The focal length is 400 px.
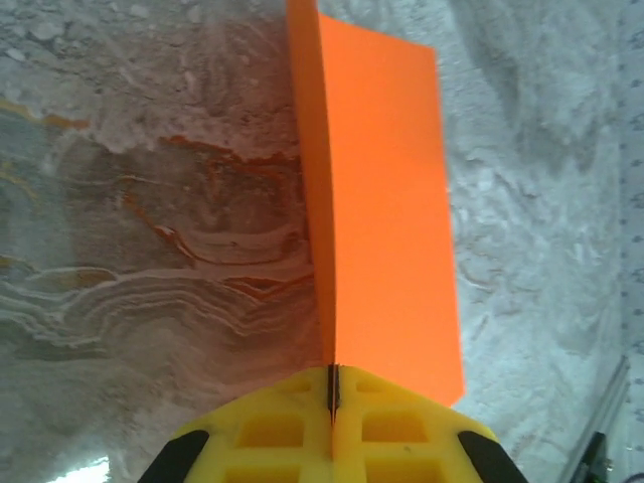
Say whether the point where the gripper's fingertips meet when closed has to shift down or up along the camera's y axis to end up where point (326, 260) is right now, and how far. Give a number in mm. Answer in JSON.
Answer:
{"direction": "up", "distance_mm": 28}

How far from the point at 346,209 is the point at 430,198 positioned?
2.36 inches

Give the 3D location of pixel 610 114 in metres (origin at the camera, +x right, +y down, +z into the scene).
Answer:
(0.367, -0.166, 0.505)

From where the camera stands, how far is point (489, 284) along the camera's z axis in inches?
9.93

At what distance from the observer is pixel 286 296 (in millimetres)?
135

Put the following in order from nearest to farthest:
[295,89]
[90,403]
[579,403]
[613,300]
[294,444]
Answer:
[294,444] → [90,403] → [295,89] → [579,403] → [613,300]

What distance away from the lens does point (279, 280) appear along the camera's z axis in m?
0.133

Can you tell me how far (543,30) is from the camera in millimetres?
321

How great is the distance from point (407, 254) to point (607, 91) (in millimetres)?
489

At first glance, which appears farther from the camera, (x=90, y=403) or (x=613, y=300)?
(x=613, y=300)

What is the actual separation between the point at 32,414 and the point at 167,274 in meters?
0.042

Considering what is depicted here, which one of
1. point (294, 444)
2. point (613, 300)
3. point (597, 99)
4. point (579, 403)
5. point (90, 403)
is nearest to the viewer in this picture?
point (294, 444)

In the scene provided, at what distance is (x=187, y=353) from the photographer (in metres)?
0.111

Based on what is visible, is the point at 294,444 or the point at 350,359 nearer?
the point at 294,444

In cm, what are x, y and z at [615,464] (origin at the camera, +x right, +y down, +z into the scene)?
(41.3, 31.8, 56.0)

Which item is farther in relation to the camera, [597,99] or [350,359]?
[597,99]

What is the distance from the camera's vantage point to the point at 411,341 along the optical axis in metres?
0.182

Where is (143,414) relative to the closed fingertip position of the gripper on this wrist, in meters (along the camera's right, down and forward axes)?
(-0.049, 0.010, 0.009)

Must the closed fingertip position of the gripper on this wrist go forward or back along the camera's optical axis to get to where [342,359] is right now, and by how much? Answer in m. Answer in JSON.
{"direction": "forward", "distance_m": 0.057}

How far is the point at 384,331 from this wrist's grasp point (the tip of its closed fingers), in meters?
0.079

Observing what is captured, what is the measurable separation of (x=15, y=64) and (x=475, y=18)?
9.31 inches

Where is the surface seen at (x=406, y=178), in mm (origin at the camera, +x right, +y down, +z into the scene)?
(35, -28, 176)

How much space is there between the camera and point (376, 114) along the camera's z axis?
0.162m

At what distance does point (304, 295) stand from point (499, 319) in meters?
0.179

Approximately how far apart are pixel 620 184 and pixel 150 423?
0.671 meters

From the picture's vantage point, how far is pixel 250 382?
0.125 m

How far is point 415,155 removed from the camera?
0.595 ft
